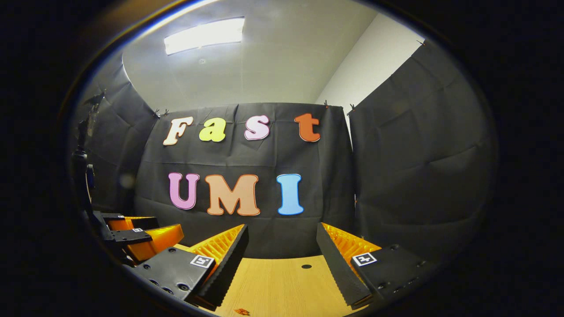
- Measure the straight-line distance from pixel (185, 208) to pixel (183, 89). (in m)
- approx. 2.167 m
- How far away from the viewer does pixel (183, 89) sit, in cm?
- approx. 161.5 cm
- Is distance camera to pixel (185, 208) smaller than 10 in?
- no
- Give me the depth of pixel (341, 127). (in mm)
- approx. 1029 mm
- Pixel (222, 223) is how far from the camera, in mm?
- approx. 827 mm
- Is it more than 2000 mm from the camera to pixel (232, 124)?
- no
